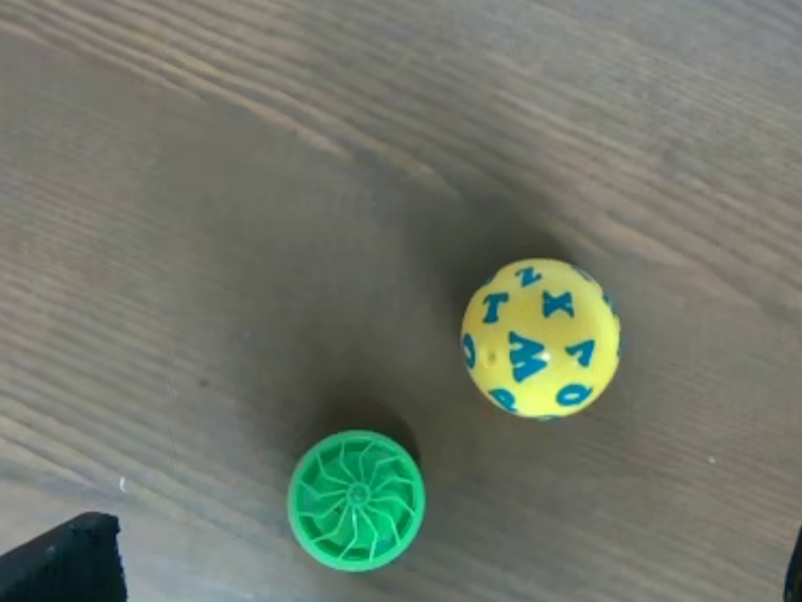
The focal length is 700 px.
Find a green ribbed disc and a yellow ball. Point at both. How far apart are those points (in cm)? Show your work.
Green ribbed disc: pixel (357, 495), depth ~ 26.1 cm
Yellow ball: pixel (542, 325), depth ~ 25.8 cm
Offset in the image plane ~ 9.4 cm
Depth offset = 26.1 - 25.8 = 0.3 cm
Distance = sqrt(offset in the image plane**2 + depth offset**2) = sqrt(9.4**2 + 0.3**2) = 9.4 cm
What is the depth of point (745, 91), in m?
0.40
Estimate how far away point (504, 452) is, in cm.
30.4
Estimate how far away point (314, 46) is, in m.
0.36
